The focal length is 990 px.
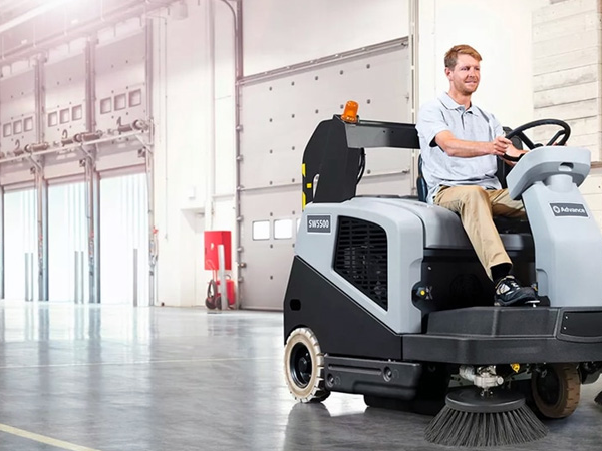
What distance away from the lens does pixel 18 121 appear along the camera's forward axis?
27628mm

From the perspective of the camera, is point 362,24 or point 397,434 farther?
point 362,24

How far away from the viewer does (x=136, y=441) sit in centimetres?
424

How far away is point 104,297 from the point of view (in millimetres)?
23799

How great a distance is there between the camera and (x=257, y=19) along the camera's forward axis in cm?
1881

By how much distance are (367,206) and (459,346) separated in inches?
40.9

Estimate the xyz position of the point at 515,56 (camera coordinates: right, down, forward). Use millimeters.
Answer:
(2401, -1895, 11070)

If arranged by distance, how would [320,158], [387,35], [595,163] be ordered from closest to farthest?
1. [320,158]
2. [595,163]
3. [387,35]

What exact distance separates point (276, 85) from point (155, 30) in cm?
466

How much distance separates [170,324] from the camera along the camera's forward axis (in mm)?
13957

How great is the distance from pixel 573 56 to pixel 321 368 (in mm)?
5428

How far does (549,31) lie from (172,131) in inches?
493

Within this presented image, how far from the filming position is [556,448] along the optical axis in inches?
158

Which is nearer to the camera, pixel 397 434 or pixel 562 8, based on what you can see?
pixel 397 434

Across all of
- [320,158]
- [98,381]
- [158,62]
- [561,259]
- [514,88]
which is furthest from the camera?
[158,62]

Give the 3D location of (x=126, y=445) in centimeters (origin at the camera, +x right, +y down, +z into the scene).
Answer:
(-73, 92, 413)

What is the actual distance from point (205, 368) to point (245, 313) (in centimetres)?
1001

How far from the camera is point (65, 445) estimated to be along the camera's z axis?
13.4 feet

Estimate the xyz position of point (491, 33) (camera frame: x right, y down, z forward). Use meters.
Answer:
(2.18, -2.20, 11.31)

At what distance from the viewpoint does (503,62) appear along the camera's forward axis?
11134 mm

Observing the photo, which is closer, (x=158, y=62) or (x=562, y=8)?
(x=562, y=8)

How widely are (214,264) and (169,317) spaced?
9.62 feet

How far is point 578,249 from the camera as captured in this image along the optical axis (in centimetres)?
443
